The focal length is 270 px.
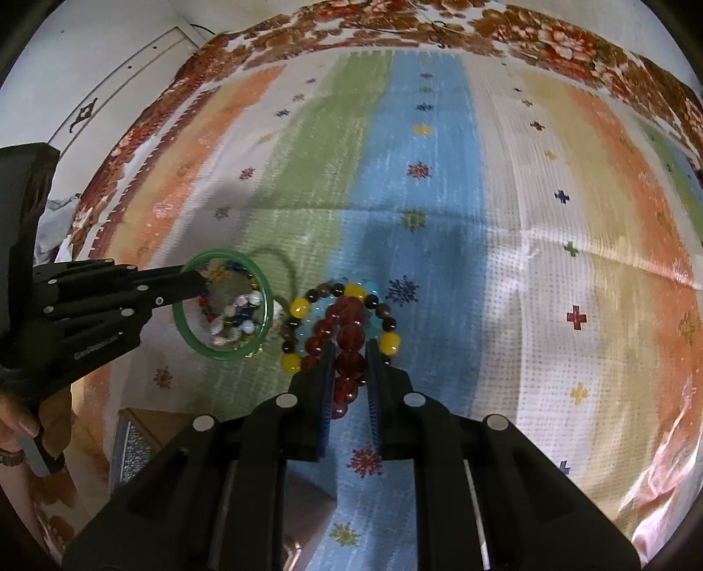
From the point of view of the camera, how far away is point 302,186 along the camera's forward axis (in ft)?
0.801

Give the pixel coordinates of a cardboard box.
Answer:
[145, 433]

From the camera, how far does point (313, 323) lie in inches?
7.36

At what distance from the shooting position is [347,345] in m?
0.122

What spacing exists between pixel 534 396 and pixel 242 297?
22.5 centimetres

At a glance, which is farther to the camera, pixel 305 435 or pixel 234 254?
pixel 234 254

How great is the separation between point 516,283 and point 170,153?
53.8cm

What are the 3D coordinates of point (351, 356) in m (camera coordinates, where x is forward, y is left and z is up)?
(0.120, 0.000, -0.033)

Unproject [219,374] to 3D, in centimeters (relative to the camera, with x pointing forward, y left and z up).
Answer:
(18.9, 10.6, -7.2)

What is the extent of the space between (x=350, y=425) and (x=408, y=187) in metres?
0.191

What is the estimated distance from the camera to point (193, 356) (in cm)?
19.8

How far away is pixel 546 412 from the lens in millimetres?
128

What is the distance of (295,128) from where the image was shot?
0.289 metres

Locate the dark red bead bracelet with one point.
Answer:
(349, 338)

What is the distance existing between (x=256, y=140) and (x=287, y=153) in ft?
0.223

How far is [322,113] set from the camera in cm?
29.3

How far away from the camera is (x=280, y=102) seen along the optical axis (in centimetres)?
33.4

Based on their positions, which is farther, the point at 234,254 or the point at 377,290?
the point at 377,290

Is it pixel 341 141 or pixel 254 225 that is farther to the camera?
pixel 341 141
